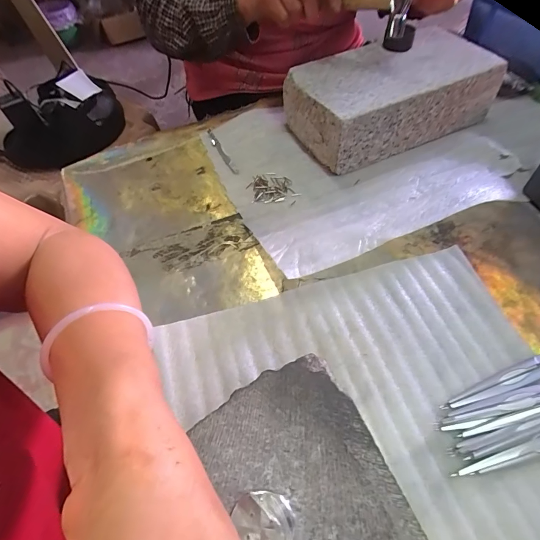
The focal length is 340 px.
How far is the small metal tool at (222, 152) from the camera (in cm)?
46.8
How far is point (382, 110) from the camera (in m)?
0.418
